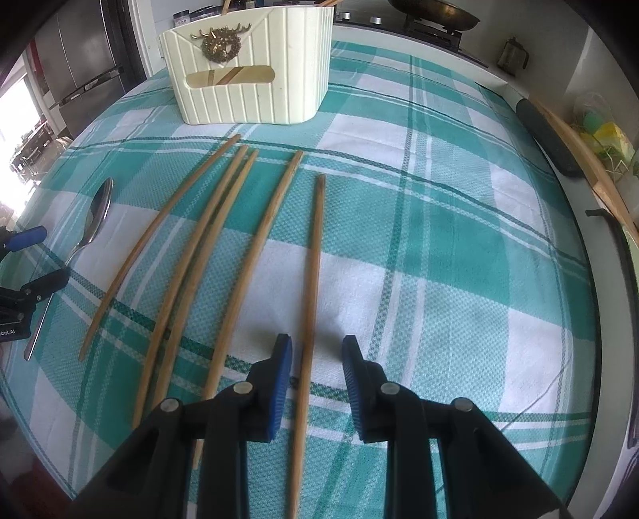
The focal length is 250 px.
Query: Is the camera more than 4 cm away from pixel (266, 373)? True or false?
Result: true
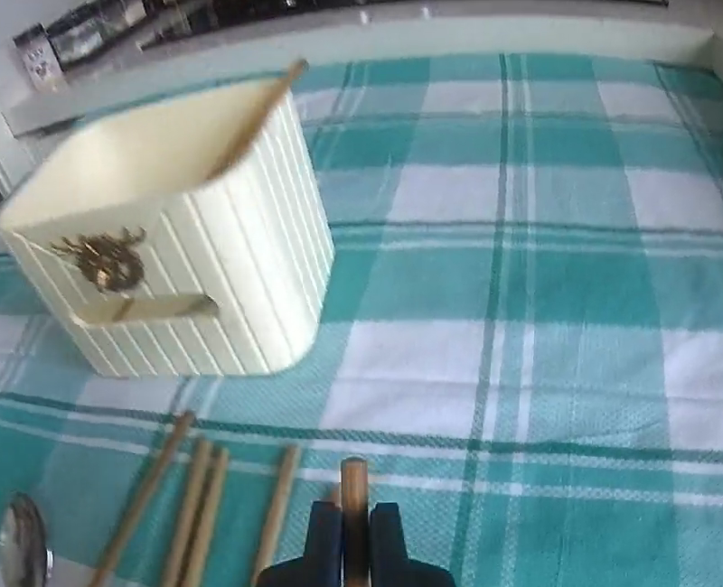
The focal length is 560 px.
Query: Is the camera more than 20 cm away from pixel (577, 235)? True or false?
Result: true
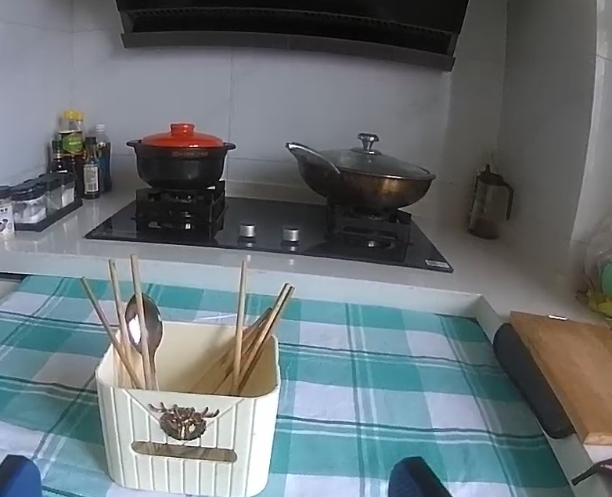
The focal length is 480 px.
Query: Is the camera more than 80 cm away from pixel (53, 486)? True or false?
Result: false
